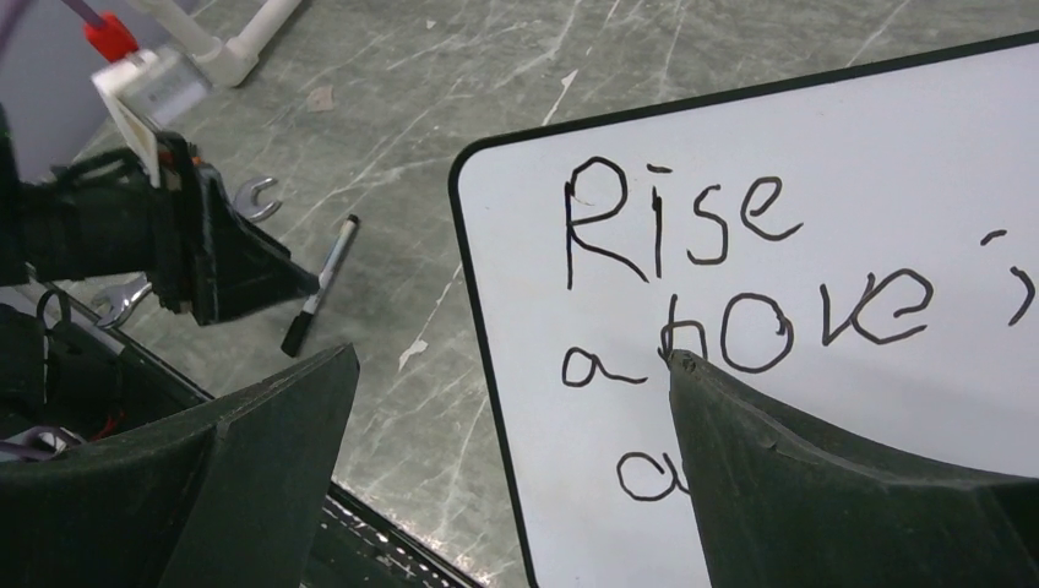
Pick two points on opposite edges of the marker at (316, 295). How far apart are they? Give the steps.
Real size ≈ 14.1 cm
Endpoints: (287, 354), (356, 216)
Apparent size = √((356 - 287)² + (354 - 216)²) = 154 px
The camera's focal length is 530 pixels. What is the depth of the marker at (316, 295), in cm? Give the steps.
Distance from the camera = focal length · real size / apparent size = 530 · 14.1 / 154 = 48.5 cm
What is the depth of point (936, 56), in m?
0.25
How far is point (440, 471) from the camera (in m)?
0.42
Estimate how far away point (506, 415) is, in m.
0.32
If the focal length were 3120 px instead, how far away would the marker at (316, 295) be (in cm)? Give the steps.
Distance from the camera = focal length · real size / apparent size = 3120 · 14.1 / 154 = 285.7 cm
